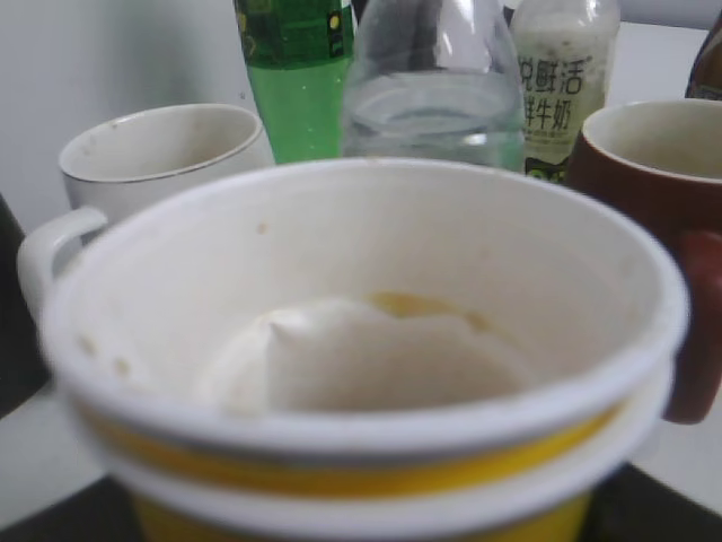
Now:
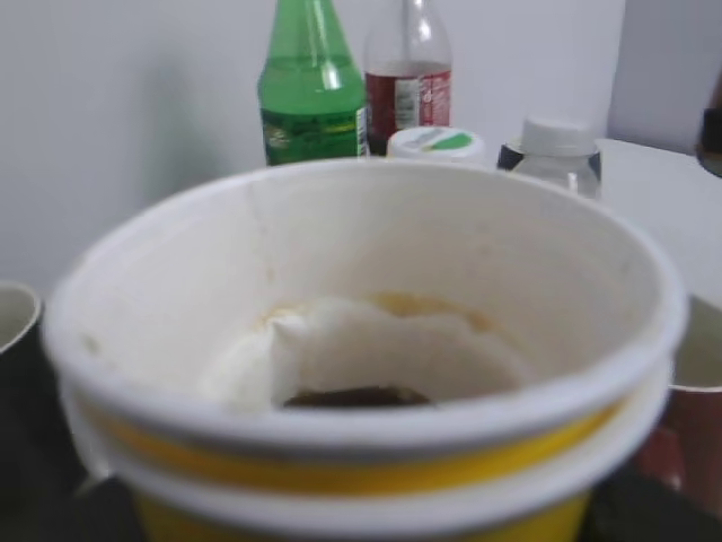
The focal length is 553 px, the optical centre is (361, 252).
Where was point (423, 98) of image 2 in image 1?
out of view
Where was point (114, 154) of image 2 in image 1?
[63, 23]
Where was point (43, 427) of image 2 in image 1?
[1, 303]
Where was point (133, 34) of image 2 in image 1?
out of view
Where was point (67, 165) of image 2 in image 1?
[10, 35]
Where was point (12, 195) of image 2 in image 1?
out of view
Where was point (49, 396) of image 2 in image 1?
[4, 269]
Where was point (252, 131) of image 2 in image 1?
out of view
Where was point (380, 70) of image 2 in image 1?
out of view
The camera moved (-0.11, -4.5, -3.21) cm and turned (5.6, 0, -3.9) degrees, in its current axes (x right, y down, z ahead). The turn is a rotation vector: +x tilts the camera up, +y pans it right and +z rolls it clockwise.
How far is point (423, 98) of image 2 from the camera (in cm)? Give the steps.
Same point in image 1: out of view, so can't triangulate
Depth ≈ 36.6 cm
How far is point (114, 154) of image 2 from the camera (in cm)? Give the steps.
Same point in image 1: (63, 23)
Lens distortion: small
With the camera's turn undone = (63, 23) rotated by (-5.6, 0, 3.9) degrees = (88, 65)
Disparity in y = 65 - 154 = -89 px
Pixels from centre = 65 - 252 = -187 px
Depth = (focal length · move down - pixels from centre · move ahead) / disparity = (553 · (-4.5) - (-187) · (-3.21)) / (-89) = (-2488.5 - 600.27) / (-89) = -3088.77 / (-89) = 34.7 cm
